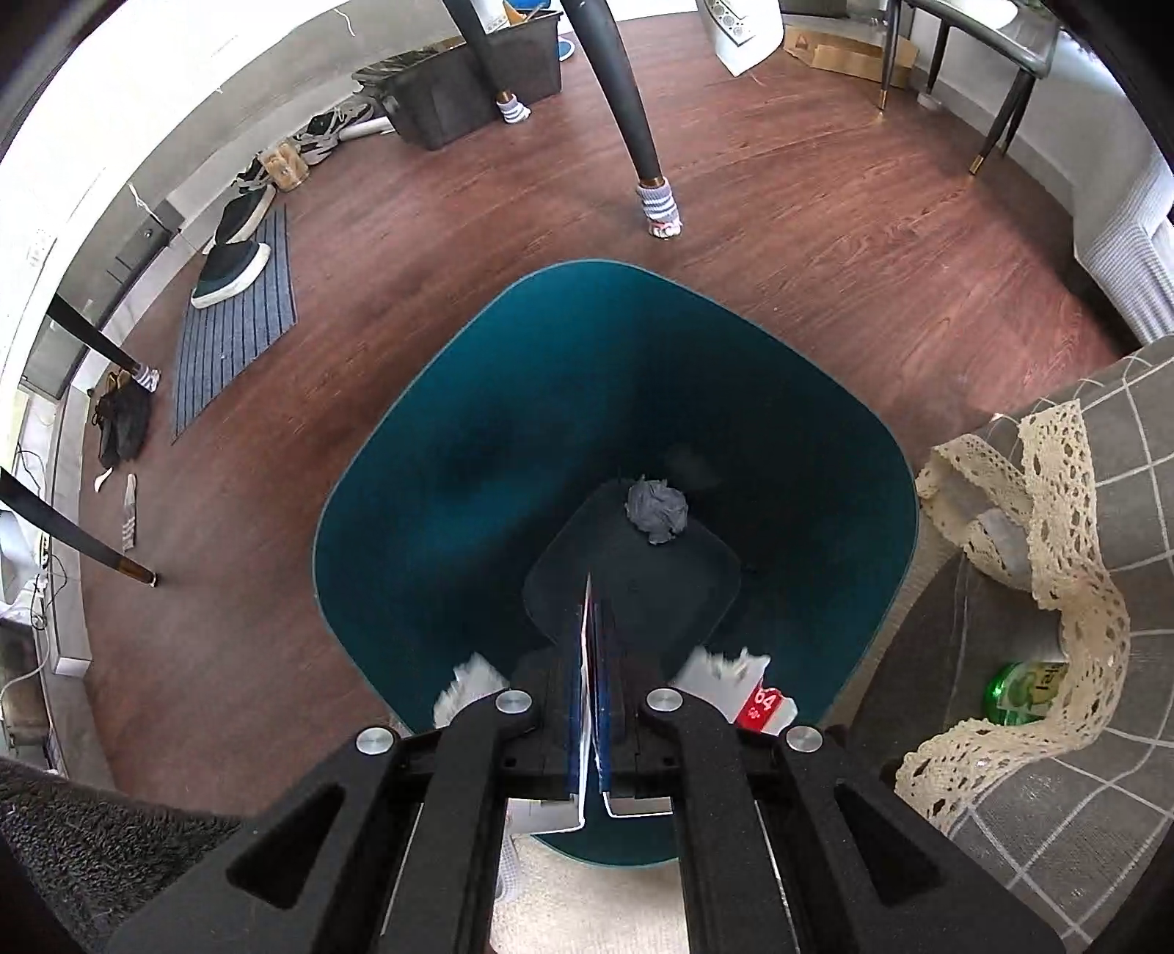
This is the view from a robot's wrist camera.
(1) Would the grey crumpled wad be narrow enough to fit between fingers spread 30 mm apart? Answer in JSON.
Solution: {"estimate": false}
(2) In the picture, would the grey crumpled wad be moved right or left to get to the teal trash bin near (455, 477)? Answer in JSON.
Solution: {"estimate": "left"}
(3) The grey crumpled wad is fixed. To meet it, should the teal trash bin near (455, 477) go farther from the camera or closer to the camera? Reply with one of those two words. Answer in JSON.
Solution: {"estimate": "farther"}
